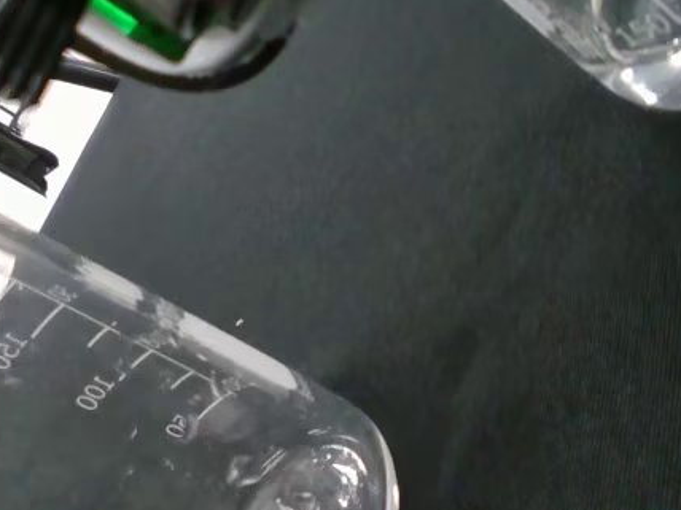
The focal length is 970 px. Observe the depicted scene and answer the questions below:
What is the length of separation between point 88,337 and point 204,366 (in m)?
0.02

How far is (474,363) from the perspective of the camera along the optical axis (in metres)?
0.15

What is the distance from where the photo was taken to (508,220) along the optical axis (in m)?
0.17

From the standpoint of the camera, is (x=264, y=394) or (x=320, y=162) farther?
(x=320, y=162)

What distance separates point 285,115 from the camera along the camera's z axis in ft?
1.04

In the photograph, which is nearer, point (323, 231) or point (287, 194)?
point (323, 231)

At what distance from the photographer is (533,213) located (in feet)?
0.54

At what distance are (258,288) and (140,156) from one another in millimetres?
245

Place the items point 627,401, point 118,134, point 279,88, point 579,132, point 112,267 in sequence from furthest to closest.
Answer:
1. point 118,134
2. point 112,267
3. point 279,88
4. point 579,132
5. point 627,401

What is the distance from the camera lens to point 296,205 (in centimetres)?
26.3

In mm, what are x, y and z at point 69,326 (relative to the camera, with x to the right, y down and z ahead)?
(-35, 9, 127)

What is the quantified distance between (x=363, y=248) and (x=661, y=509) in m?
0.11

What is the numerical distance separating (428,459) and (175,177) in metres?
0.27

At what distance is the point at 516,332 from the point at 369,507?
3.5 cm

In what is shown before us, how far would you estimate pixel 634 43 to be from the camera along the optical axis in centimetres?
13.3

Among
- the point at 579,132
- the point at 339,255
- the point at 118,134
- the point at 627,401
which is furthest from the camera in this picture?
the point at 118,134

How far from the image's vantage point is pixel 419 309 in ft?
0.59

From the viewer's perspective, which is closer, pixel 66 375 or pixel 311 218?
pixel 66 375

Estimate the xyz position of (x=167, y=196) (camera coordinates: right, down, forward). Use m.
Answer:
(-0.070, -0.024, 0.393)

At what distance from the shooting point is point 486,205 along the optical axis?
0.18 m

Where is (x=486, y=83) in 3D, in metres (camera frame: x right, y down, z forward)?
(0.031, -0.037, 0.208)

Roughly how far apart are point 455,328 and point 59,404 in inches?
2.72

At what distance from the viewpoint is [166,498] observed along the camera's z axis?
13.5 centimetres
